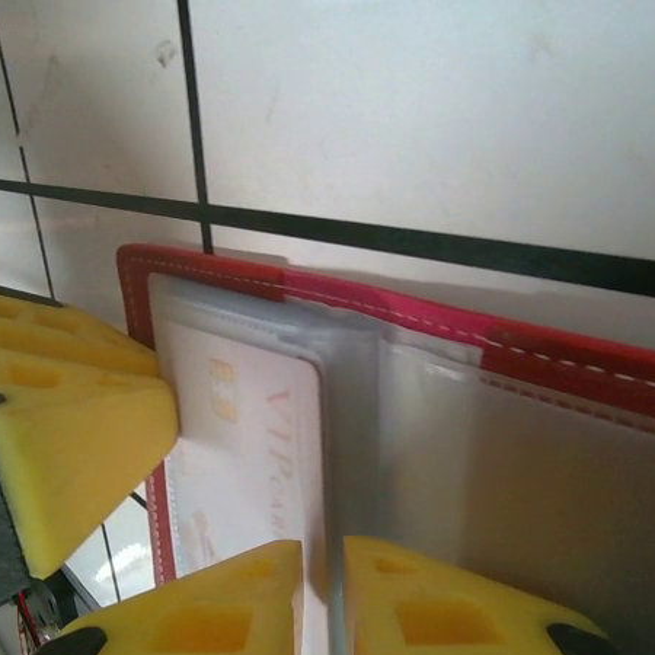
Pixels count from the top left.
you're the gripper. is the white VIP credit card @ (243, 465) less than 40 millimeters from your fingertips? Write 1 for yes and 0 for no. 1
